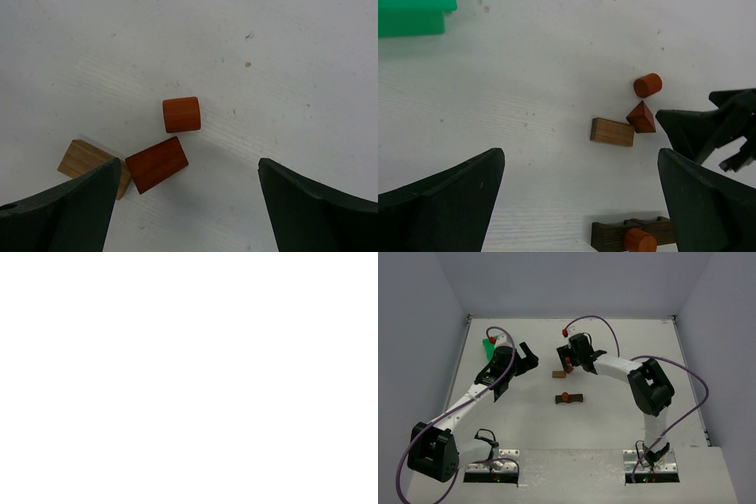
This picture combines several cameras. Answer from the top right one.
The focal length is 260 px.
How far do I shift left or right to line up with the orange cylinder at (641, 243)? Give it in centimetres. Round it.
6 centimetres right, roughly.

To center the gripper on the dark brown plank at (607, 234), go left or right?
I'd say right.

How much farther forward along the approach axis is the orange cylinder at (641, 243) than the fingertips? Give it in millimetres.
About 11 millimetres along the axis.

